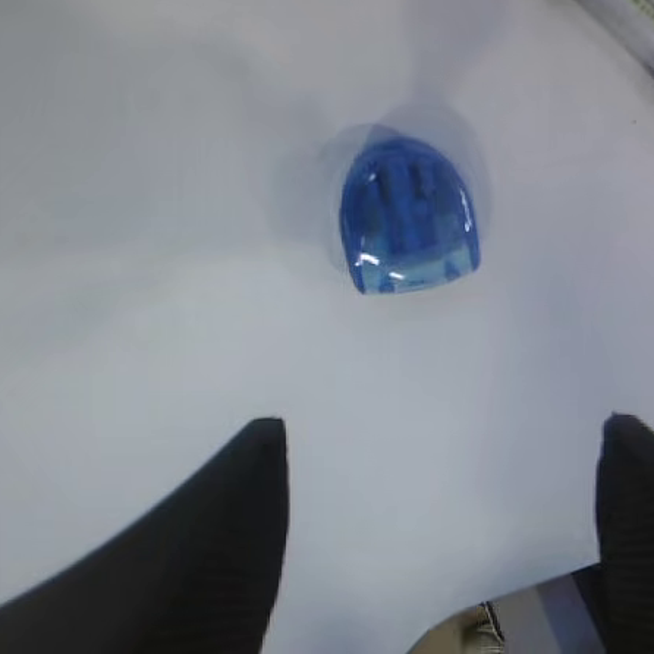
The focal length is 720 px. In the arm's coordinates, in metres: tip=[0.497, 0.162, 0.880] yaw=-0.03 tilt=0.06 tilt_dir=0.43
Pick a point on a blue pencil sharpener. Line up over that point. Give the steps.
Blue pencil sharpener: pixel (408, 214)
Spot straight below the gripper: (425, 296)
Offset right in the image ≈ -0.005 m
Offset up in the image ≈ 0.023 m
Image right, in the arm's axes = (cos(yaw), sin(yaw)) = (cos(-0.03), sin(-0.03)) = (1.000, -0.030)
Image up, in the arm's axes = (-sin(yaw), cos(yaw)) = (0.030, 1.000)
Move = offset right · image right + offset up · image up = -0.005 · (1.000, -0.030) + 0.023 · (0.030, 1.000) = (-0.004, 0.023) m
Goal = tip + move = (0.497, 0.162) + (-0.004, 0.023) = (0.493, 0.185) m
Length of the move = √((-0.004)² + 0.023²) = 0.023 m
Lined up before moving (within 0.02 m)? 0.023 ≥ 0.02, so no
